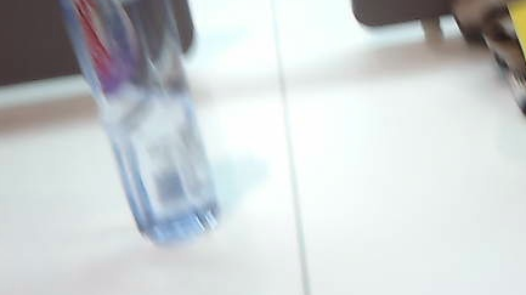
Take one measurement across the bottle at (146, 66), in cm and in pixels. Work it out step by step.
Physical size ≈ 6.0 cm
Endpoints: (87, 83), (180, 57)
Size in pixels = √((180 - 87)² + (83 - 57)²) = 97 px
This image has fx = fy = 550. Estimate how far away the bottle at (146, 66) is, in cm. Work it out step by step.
Depth = focal length × physical size / size in pixels = 550 × 6.0 / 97 = 34.0 cm
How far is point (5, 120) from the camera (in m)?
0.657
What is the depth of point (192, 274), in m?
0.364
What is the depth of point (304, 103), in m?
0.583
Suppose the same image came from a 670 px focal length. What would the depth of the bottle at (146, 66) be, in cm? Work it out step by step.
Depth = focal length × physical size / size in pixels = 670 × 6.0 / 97 = 41.4 cm
